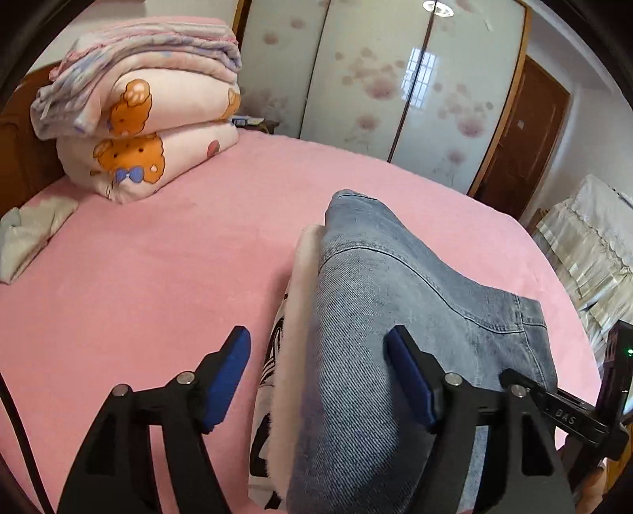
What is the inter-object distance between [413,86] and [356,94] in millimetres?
413

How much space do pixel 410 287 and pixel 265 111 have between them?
6.421 feet

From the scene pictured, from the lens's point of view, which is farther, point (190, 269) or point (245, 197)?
point (245, 197)

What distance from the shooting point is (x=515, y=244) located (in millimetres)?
777

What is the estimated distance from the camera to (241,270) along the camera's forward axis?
1.327 feet

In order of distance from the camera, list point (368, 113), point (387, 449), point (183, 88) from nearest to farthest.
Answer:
point (387, 449) → point (183, 88) → point (368, 113)

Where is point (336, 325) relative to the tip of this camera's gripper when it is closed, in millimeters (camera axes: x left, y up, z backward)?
(-11, 6, 10)

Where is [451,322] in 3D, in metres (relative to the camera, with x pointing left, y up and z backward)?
(-0.112, -0.044, -0.176)

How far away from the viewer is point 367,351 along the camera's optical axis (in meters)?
0.107

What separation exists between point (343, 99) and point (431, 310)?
1.753m

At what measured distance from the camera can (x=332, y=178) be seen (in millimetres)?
784

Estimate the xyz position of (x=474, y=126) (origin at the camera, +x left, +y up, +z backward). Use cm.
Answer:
(-115.4, 103.3, -125.8)

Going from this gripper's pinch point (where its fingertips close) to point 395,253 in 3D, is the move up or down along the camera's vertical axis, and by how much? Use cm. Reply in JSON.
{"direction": "up", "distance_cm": 4.6}

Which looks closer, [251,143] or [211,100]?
[211,100]

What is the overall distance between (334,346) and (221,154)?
36.25 inches

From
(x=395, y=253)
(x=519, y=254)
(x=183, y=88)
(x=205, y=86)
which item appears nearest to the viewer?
(x=395, y=253)

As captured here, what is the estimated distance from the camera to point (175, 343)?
0.281 metres

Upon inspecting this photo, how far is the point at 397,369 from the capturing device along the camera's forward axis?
97mm

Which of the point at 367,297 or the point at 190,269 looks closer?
the point at 367,297

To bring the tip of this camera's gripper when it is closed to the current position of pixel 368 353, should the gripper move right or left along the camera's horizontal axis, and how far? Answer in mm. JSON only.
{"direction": "right", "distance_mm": 25}

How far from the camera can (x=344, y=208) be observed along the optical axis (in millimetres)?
236

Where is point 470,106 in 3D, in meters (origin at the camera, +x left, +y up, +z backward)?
(-1.104, 1.152, -1.172)

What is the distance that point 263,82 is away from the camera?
142.7 cm

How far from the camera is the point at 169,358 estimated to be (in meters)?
0.264

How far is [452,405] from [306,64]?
76.08 inches

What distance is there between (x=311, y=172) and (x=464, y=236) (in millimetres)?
562

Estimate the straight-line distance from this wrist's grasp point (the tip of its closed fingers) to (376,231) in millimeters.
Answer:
108
